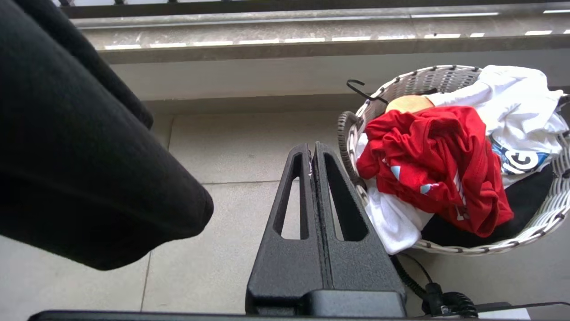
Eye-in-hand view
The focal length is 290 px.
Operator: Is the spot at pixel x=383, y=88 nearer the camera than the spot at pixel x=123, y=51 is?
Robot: yes
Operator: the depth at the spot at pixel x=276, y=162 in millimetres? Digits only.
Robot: 848
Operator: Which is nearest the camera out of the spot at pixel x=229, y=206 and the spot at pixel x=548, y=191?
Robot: spot at pixel x=548, y=191
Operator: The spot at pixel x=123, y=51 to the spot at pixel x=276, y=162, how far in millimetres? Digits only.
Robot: 470
